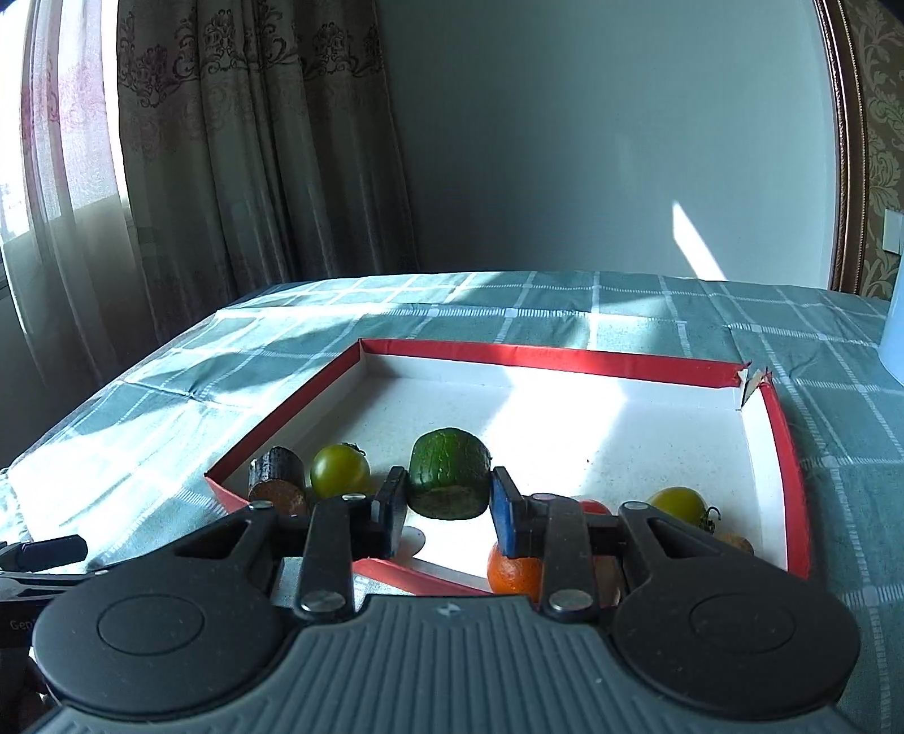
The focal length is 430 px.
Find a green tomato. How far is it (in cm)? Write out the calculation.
Pixel: (339, 470)
Endpoints: (309, 473), (369, 466)
Size in the image = sqrt((369 - 309)^2 + (473 - 466)^2) = 60 px
Real size ≈ 3.4 cm
Distance = focal length * real size / size in the image = 430 * 3.4 / 60 = 24.4 cm
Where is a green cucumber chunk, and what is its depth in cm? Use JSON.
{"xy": [450, 473], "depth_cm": 12.5}
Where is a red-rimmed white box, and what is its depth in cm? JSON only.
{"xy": [565, 359], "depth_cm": 29.4}
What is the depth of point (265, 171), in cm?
86.7
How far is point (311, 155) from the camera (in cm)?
91.7
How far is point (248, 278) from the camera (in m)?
0.88
